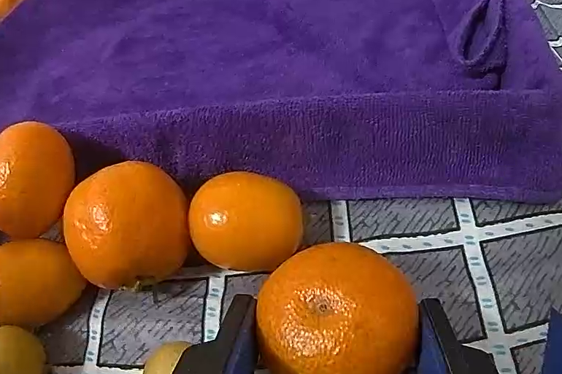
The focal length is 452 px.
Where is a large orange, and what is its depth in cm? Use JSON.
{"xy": [336, 319], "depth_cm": 9.8}
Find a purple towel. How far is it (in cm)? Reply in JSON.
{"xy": [256, 64], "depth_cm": 21.3}
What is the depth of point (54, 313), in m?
0.124
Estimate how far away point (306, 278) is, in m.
0.106
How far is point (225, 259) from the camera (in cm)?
13.0
